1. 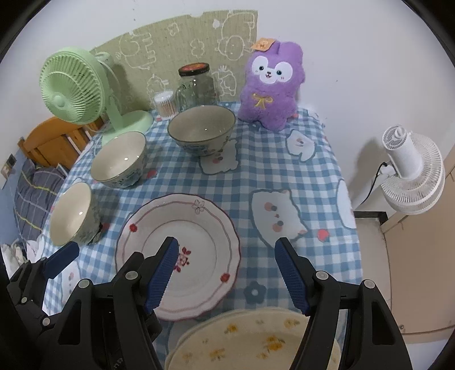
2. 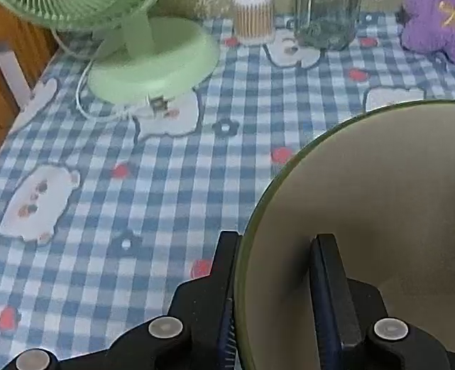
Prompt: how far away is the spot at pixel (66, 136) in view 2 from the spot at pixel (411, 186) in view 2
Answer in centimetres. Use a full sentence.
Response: The estimated distance from the spot at pixel (66, 136) in view 2 to the spot at pixel (411, 186) in view 2 is 42 cm.

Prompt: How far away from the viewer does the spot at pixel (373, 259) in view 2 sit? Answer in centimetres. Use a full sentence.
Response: The camera sees the spot at pixel (373, 259) in view 2 at a depth of 13 cm.

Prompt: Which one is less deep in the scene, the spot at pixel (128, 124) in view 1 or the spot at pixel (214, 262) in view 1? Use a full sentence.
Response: Of the spot at pixel (128, 124) in view 1 and the spot at pixel (214, 262) in view 1, the lower depth value goes to the spot at pixel (214, 262) in view 1.

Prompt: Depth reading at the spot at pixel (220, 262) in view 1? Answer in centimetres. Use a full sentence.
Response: The z-distance from the camera to the spot at pixel (220, 262) in view 1 is 21 cm.

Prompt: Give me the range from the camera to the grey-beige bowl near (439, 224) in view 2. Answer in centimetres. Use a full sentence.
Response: The distance between the lens and the grey-beige bowl near (439, 224) in view 2 is 12 cm.

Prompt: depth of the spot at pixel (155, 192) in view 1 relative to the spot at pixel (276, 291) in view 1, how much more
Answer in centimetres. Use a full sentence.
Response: The depth gap between the spot at pixel (276, 291) in view 1 and the farther spot at pixel (155, 192) in view 1 is 10 cm.

